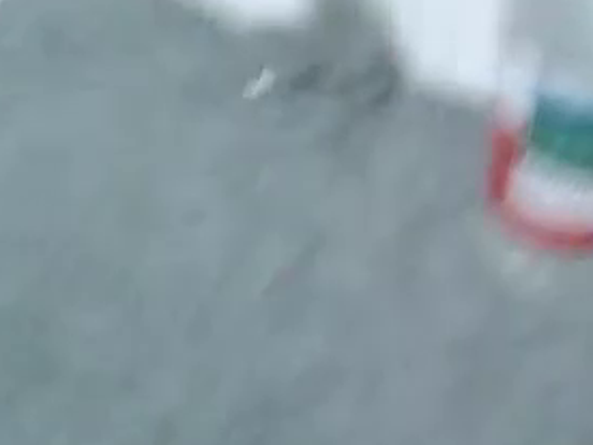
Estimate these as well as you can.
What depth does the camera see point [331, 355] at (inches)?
Approx. 14.3 inches
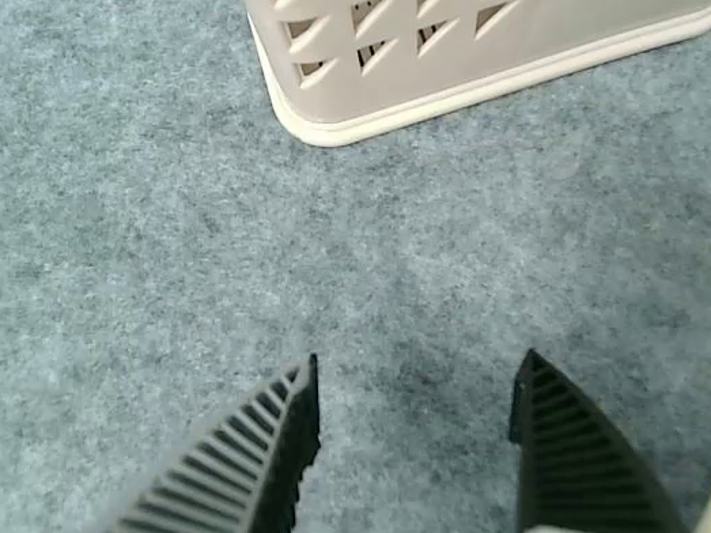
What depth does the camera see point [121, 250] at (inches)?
Approx. 6.6 inches
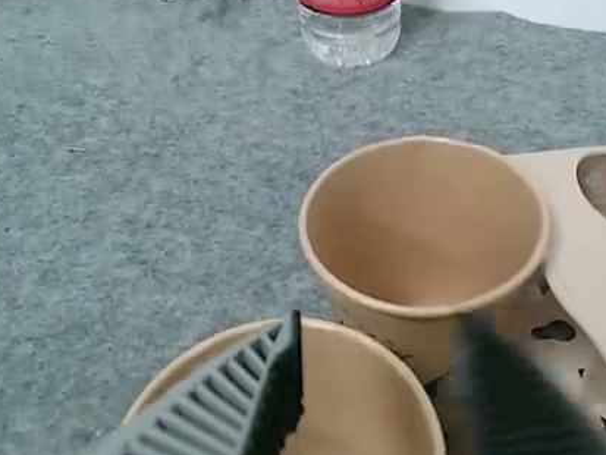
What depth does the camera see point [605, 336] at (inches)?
Approx. 6.1 inches
